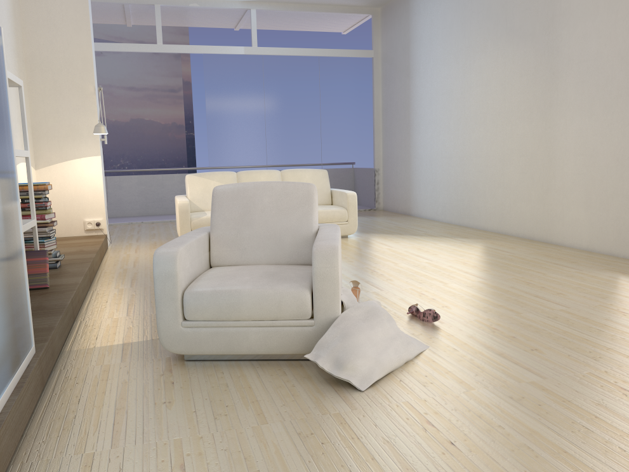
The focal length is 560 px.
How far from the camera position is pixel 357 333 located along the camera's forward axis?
2.60m

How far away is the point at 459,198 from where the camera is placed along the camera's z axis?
7.83m

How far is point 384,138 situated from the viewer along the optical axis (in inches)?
400

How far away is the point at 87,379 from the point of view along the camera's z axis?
2.62 meters

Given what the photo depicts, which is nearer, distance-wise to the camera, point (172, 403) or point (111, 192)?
point (172, 403)

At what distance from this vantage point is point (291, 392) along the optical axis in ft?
7.88

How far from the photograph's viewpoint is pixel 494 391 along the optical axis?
7.74ft

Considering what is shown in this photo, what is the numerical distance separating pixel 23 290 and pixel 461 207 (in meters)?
6.38

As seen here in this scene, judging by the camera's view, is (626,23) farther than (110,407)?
Yes

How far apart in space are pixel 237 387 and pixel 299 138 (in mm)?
7781

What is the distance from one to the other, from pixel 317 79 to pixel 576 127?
5202 mm

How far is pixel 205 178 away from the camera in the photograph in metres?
7.03

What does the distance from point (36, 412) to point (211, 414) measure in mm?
725

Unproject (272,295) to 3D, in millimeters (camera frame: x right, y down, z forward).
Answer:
(-202, 285, 2720)

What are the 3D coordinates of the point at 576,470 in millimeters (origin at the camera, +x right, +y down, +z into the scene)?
(818, 732, 1760)

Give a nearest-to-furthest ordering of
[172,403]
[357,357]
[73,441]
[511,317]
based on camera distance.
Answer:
1. [73,441]
2. [172,403]
3. [357,357]
4. [511,317]

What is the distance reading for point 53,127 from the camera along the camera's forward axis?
6395 millimetres

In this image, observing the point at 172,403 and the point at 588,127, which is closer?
the point at 172,403

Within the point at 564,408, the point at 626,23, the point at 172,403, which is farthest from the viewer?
the point at 626,23

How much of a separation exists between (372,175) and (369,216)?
129 cm

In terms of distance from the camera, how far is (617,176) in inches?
204

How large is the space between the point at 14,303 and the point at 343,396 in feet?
4.49

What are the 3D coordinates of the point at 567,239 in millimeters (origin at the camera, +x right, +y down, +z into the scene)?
(2629, 40, 5863)
